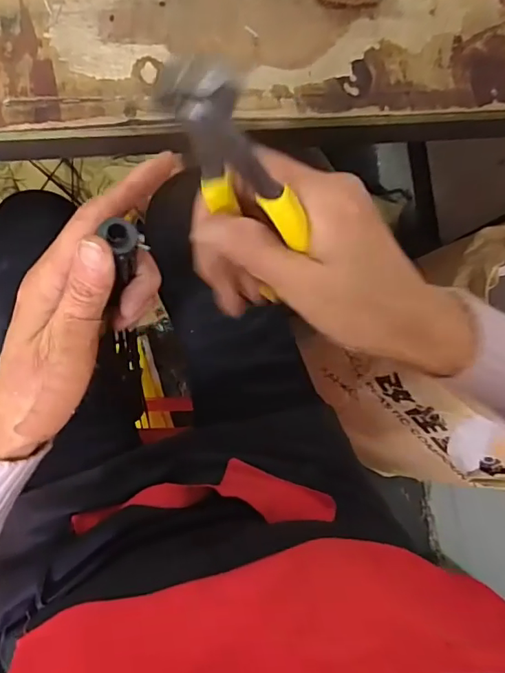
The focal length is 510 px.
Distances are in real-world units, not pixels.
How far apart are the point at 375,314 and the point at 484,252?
447 mm

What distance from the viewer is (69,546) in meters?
0.427

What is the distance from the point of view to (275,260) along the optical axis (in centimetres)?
23.7

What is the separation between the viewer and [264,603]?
24.9 cm

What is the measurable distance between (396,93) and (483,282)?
252 millimetres

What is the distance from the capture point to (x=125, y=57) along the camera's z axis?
1.298ft

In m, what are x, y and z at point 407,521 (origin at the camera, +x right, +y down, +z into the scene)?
(0.319, 0.400, 1.153)

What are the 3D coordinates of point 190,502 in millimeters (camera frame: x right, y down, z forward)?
(-57, 143, 433)

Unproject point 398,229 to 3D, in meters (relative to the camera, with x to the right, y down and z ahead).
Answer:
(0.285, -0.219, 1.116)

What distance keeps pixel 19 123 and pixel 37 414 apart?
24.6 cm

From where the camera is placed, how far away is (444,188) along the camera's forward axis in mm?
1034

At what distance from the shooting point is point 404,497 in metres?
1.159

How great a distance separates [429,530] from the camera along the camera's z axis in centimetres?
117.3

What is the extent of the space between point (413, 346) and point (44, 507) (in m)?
0.345

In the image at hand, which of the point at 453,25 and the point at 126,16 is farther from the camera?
the point at 453,25

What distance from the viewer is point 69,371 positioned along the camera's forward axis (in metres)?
0.238

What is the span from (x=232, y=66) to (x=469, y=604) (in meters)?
0.396

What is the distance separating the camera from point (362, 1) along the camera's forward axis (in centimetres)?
43.4

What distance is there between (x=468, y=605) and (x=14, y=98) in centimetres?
42.6
